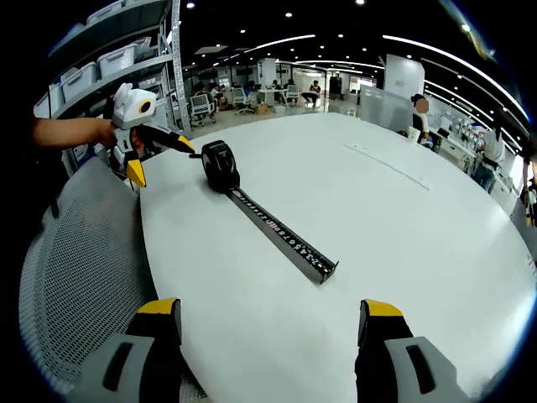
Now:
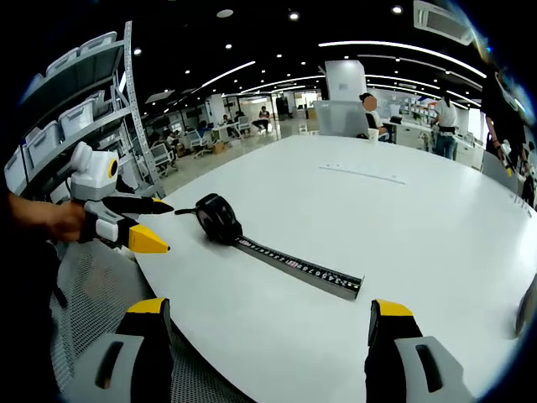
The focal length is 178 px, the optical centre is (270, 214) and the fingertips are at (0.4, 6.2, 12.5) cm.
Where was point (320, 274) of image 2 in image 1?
[294, 244]
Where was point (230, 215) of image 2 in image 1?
[229, 163]
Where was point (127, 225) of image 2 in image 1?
[129, 158]
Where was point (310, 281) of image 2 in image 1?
[281, 248]
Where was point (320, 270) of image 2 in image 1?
[295, 240]
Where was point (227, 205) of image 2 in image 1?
[230, 153]
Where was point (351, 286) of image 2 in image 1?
[321, 268]
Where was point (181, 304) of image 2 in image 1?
[161, 242]
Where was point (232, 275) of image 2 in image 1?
[216, 224]
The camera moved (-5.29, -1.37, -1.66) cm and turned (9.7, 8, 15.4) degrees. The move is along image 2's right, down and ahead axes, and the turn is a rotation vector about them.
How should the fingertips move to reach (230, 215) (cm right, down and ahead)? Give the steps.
Same point in image 1: (229, 163)
Lens distortion: small
Corrected for the turn = (229, 163) rotated by (-9.7, -8, -15.4) degrees = (195, 209)
Shift in x = 195 - 230 = -35 px
Pixels from centre = 195 - 270 = -75 px
Depth = (focal length × move right - pixels from centre × move ahead) / shift = (178 × (-5.29) - (-75) × (-1.66)) / (-35) = (-941.62 - 124.5) / (-35) = -1066.12 / (-35) = 30.5 cm
Right of the camera ≈ -7.1 cm
Down from the camera ≈ 0.2 cm
Offset = (right, down, depth) - fingertips = (-7.1, 0.2, 30.5) - (0.4, 6.2, 12.5) = (-7.5, -6.0, 18.0) cm
If I closed now, would that point be between the fingertips? no
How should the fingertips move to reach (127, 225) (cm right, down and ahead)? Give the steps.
Same point in image 1: (129, 158)
Lens distortion: too large to triangulate
Estimated depth ≈ 13.5 cm
Right of the camera ≈ -14.3 cm
Down from the camera ≈ 1.1 cm
Offset = (right, down, depth) - fingertips = (-14.3, 1.1, 13.5) - (0.4, 6.2, 12.5) = (-14.7, -5.1, 1.0) cm
If I closed now, would that point be between the fingertips? no
